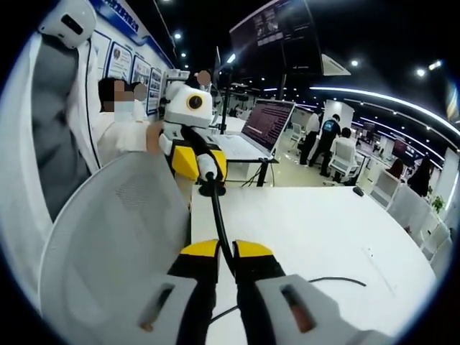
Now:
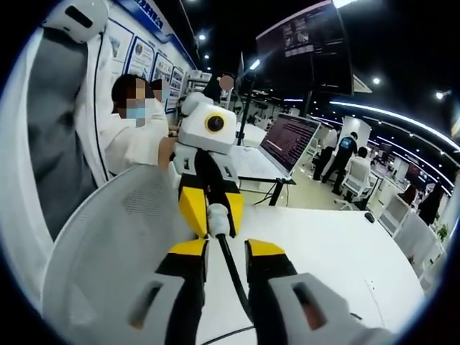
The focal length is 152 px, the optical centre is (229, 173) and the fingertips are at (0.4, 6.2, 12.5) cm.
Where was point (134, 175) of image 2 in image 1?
[125, 162]
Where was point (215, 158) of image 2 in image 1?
[198, 131]
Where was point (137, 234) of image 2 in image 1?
[131, 219]
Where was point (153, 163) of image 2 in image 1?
[142, 149]
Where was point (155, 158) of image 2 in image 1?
[143, 145]
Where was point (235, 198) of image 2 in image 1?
[218, 153]
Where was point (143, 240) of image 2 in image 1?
[137, 226]
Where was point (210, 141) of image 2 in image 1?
[192, 118]
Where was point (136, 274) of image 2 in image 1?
[133, 261]
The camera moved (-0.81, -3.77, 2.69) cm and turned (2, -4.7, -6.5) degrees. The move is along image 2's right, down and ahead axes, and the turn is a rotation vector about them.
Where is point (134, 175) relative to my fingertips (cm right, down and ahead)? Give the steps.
Same point in image 1: (125, 162)
Lens distortion: too large to triangulate
Depth ≈ 23.0 cm
Right of the camera ≈ -16.9 cm
Down from the camera ≈ 0.4 cm
From the fingertips = (right, down, depth) - fingertips = (-16.9, 0.4, 23.0) - (0.4, 6.2, 12.5) = (-17.3, -5.8, 10.5) cm
If I closed now, would that point be between the fingertips? no
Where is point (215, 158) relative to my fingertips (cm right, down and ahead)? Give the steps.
Same point in image 1: (198, 131)
Lens distortion: small
With the camera's turn undone = (198, 131) rotated by (-2, 4.7, 6.5) degrees = (216, 135)
Disparity in y = 135 - 158 = -23 px
Pixels from centre = 135 - 173 = -38 px
Depth = (focal length * move down - pixels from centre * move ahead) / disparity = (152 * (-3.77) - (-38) * 2.69) / (-23) = (-573.04 - (-102.22)) / (-23) = -470.82 / (-23) = 20.5 cm
Right of the camera = (x - centre x) * depth / focal length = (215 - 229) * 20.5 / 152 = -1.9 cm
Down from the camera = (y - centre y) * depth / focal length = (158 - 173) * 20.5 / 152 = -2.0 cm
From the fingertips = (right, down, depth) - fingertips = (-1.9, -2.0, 20.5) - (0.4, 6.2, 12.5) = (-2.3, -8.2, 8.0) cm
If I closed now, would that point be between the fingertips? no
